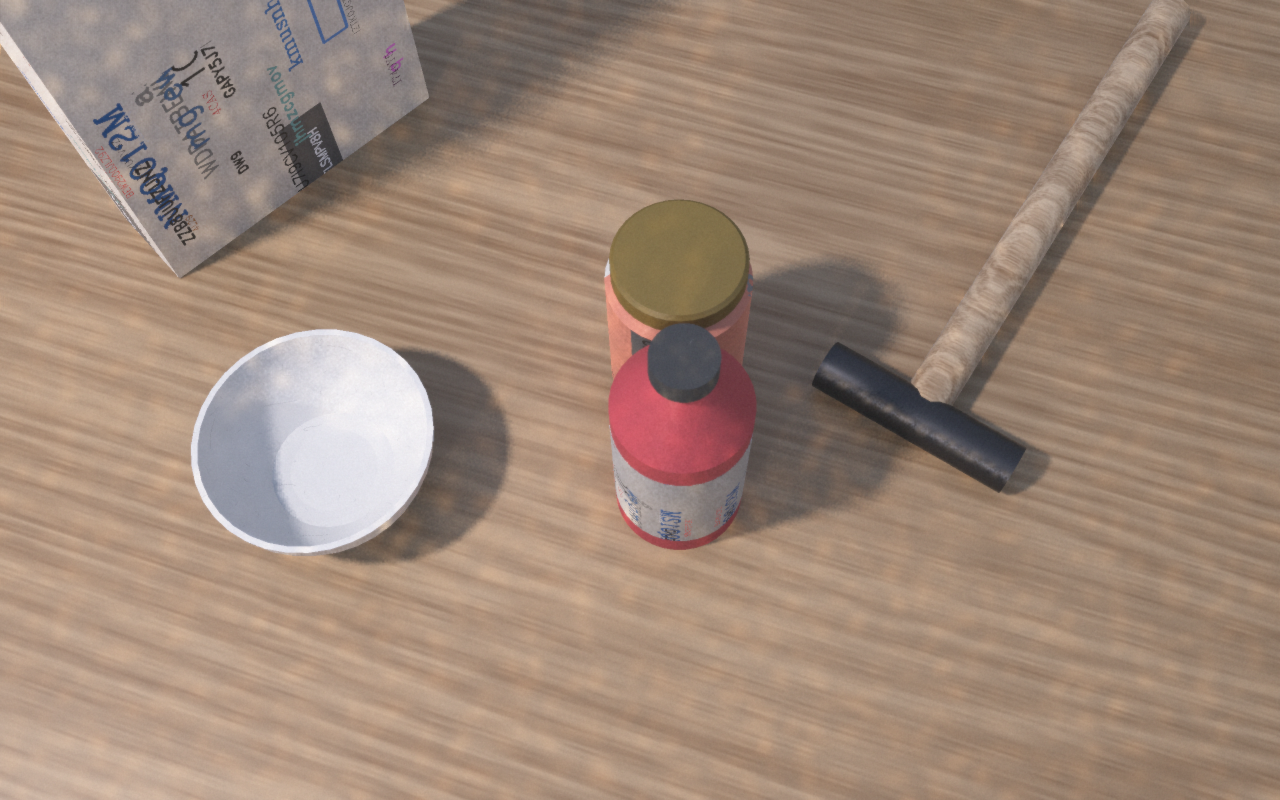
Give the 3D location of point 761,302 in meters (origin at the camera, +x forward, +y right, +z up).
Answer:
(0.695, 0.067, 0.054)

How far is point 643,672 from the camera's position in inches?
24.08

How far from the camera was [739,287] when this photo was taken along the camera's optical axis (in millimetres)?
565

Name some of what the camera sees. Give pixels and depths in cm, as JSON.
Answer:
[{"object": "hammer", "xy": [1003, 278], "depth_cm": 67.0}, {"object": "jar", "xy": [677, 277], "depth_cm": 56.7}]

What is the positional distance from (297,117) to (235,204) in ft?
0.20

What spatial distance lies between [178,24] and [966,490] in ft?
1.46

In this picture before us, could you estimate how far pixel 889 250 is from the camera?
707mm

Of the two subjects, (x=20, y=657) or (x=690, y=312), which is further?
(x=20, y=657)

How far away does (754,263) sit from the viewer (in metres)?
0.70

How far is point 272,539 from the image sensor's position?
615 millimetres

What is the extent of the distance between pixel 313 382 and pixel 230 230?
11.6cm

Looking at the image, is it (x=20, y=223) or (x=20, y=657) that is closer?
(x=20, y=657)

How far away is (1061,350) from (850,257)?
0.12 m

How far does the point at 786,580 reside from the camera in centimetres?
63.0

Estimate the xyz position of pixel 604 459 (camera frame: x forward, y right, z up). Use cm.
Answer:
(65.8, -1.9, -3.1)

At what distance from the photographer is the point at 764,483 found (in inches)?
25.63

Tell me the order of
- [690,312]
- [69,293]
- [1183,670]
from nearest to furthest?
[690,312]
[1183,670]
[69,293]

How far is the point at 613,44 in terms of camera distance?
770 mm
